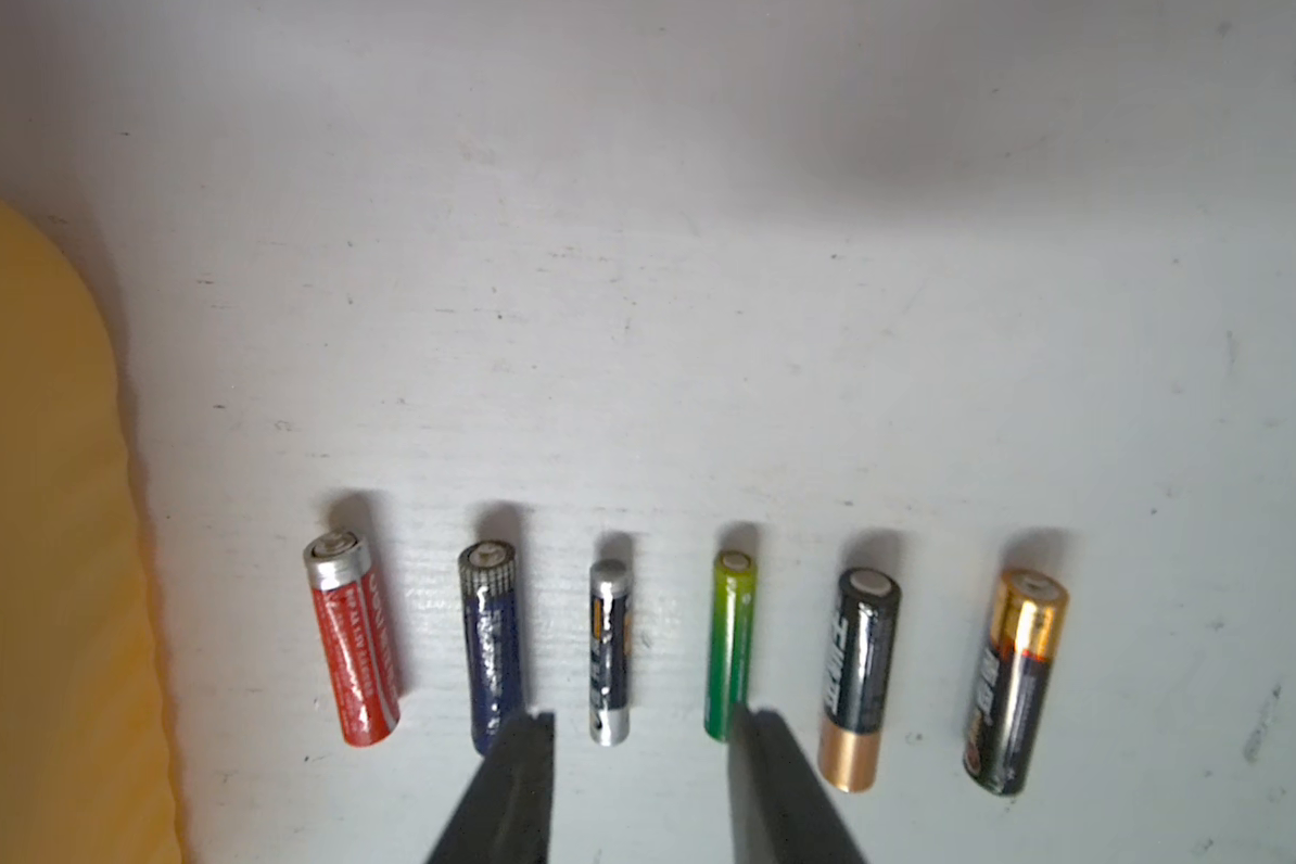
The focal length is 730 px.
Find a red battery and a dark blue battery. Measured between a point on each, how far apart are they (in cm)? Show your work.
Red battery: pixel (339, 558), depth ≈ 16.3 cm
Dark blue battery: pixel (491, 558), depth ≈ 16.5 cm
Gap in the image plane ≈ 3.4 cm
Depth gap = 16.5 - 16.3 = 0.2 cm
Distance = √(gap in the image plane² + depth gap²) = √(3.4² + 0.2²) = 3.4 cm
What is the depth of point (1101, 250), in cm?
15.2
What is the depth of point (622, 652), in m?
0.171
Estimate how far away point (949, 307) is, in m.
0.156
